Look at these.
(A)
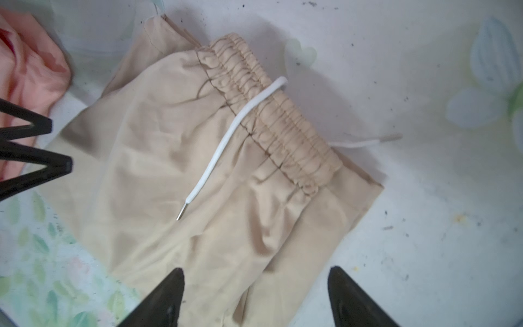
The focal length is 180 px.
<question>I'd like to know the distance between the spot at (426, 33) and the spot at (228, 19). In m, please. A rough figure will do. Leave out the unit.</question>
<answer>0.19</answer>
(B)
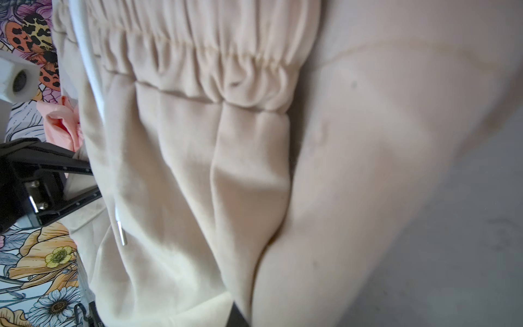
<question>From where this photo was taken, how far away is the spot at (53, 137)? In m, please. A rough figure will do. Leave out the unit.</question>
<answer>0.28</answer>
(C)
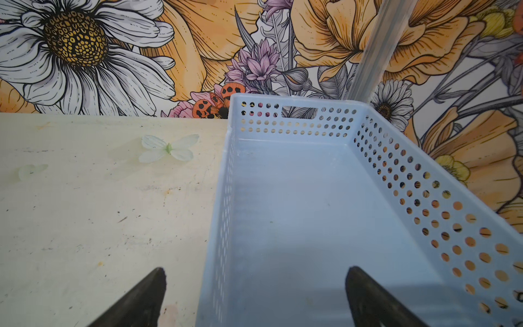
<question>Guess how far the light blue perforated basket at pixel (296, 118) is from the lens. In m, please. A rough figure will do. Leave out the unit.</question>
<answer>0.35</answer>
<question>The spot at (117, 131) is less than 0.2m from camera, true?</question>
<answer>no</answer>
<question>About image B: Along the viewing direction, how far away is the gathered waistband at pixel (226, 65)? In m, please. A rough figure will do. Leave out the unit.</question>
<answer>0.06</answer>
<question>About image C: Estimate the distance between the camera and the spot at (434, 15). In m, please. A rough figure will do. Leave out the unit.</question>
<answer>0.29</answer>
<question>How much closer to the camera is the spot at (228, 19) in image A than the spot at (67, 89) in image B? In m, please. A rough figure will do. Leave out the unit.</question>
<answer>0.20</answer>
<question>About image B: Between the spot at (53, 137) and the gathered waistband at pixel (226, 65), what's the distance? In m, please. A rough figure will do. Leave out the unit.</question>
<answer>0.38</answer>
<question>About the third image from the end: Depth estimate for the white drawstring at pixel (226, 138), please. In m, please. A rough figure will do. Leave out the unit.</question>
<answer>0.16</answer>
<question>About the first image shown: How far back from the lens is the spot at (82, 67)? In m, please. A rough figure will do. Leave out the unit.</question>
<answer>0.23</answer>
